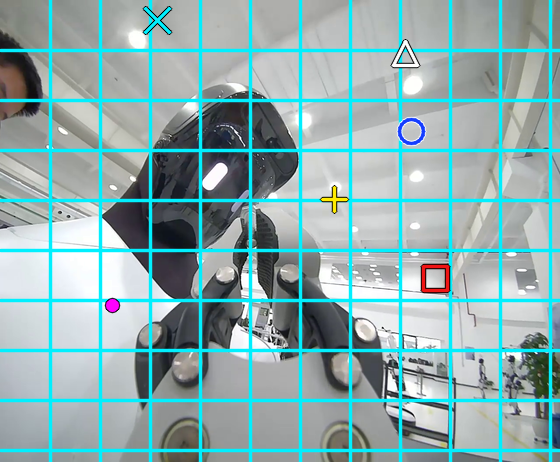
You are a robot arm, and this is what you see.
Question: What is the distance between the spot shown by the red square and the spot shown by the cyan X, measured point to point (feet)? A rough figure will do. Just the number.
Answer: 30

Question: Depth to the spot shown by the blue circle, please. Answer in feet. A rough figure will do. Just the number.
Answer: 14

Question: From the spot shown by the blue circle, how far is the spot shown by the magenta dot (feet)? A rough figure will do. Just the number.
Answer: 18

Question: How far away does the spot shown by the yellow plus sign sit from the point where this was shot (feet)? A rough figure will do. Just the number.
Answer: 19

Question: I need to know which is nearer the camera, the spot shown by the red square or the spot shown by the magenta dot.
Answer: spot shown by the magenta dot

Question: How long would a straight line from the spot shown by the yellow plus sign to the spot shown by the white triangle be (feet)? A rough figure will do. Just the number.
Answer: 11

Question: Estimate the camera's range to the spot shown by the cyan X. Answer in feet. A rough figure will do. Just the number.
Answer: 9

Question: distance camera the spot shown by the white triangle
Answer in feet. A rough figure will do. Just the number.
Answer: 9

